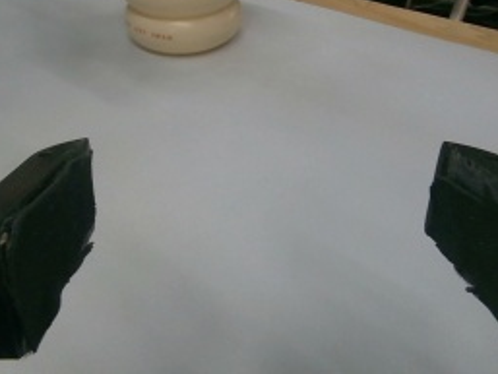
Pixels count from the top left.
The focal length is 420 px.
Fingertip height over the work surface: 0.093 meters
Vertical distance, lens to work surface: 0.171 meters
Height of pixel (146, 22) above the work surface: 0.029 meters
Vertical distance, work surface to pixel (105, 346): 0.000 meters
